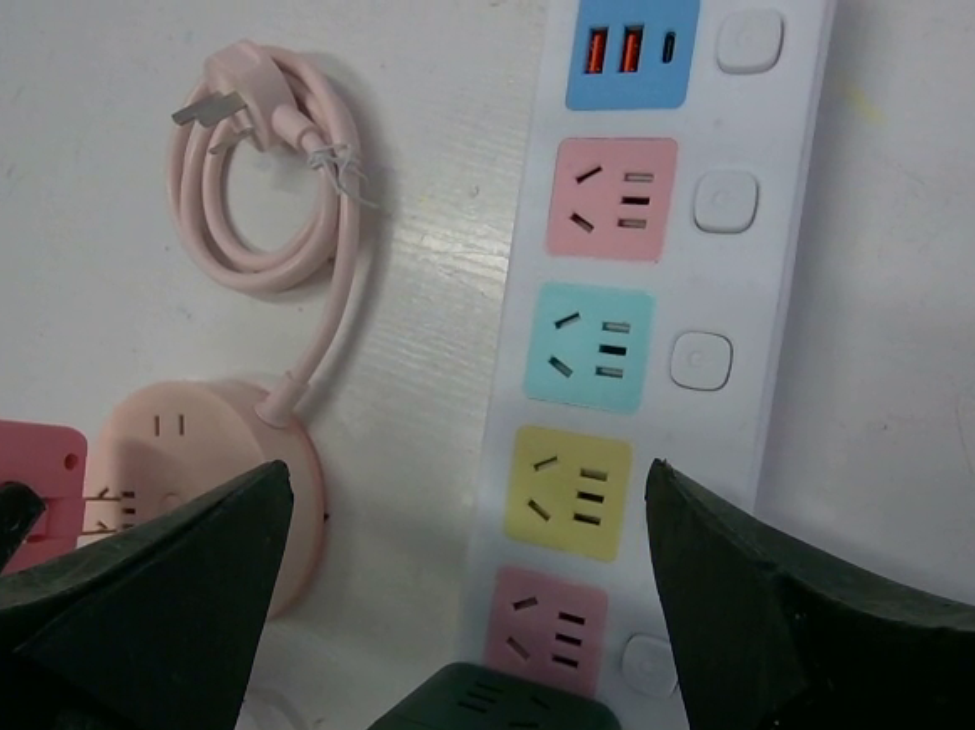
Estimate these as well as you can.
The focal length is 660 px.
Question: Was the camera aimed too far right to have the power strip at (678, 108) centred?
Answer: No.

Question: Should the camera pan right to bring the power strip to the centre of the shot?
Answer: Yes.

